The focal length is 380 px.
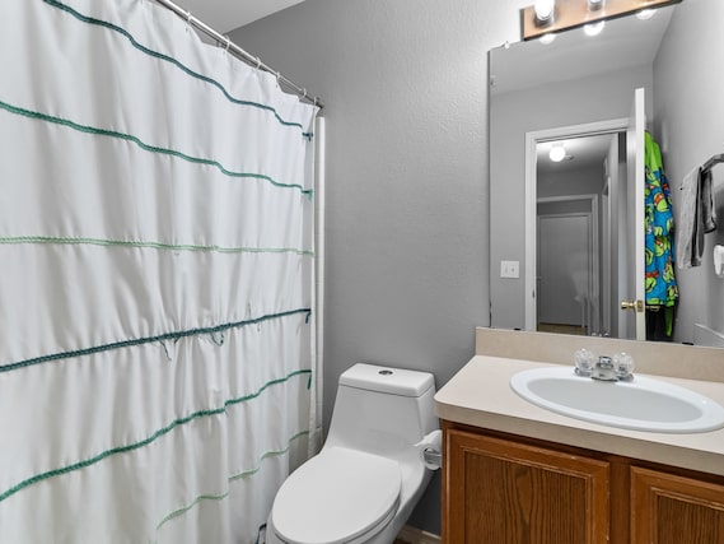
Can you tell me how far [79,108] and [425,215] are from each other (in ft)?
3.95

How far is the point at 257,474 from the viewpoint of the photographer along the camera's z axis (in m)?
1.50

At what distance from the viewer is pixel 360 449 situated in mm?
1566

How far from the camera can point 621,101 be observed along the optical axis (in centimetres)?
132

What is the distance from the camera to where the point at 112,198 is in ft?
3.42

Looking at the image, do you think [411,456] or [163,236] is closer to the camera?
[163,236]

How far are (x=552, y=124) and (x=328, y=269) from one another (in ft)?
3.75

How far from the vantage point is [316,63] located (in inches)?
74.6

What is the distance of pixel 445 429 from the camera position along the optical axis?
1011mm

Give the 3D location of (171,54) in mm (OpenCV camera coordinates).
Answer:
(-591, -675, 1181)

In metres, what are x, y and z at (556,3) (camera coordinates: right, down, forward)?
(0.72, -1.00, 1.39)

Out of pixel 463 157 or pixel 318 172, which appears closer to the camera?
pixel 463 157

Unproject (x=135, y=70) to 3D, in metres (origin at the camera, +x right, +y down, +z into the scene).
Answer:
(-0.64, -0.57, 1.08)

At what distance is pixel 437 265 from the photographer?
5.28 feet

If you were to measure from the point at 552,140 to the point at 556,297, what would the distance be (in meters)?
0.59

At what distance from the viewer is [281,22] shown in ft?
6.55

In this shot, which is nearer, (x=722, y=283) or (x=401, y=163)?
(x=722, y=283)

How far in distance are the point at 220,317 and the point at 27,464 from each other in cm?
61

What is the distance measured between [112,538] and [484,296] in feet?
4.66

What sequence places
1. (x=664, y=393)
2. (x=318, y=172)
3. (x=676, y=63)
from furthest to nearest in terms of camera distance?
1. (x=318, y=172)
2. (x=676, y=63)
3. (x=664, y=393)

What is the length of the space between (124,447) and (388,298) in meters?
1.09

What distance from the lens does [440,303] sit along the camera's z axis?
1601mm

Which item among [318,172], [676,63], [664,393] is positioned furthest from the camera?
[318,172]
